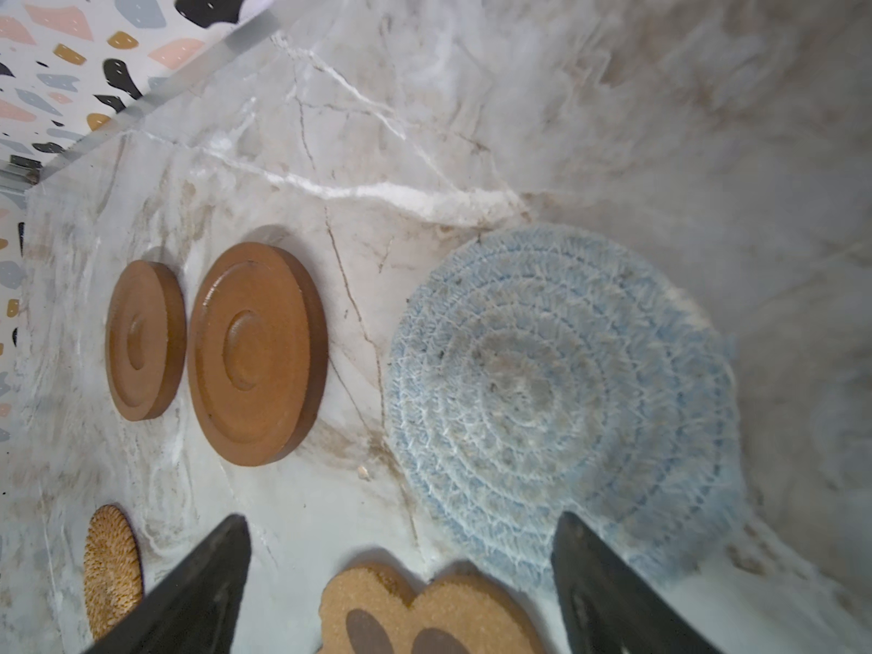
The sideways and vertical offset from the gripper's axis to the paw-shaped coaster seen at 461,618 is 0.02 m right and 0.05 m down.
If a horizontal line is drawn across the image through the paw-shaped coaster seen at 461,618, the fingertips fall above it.
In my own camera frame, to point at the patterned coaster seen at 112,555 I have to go down.
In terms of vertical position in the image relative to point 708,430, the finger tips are further down.
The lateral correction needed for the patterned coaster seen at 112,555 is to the left.
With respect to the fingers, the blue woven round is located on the right.
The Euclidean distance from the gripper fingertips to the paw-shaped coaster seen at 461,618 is 0.05 m.
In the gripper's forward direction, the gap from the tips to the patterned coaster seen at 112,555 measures 0.12 m.
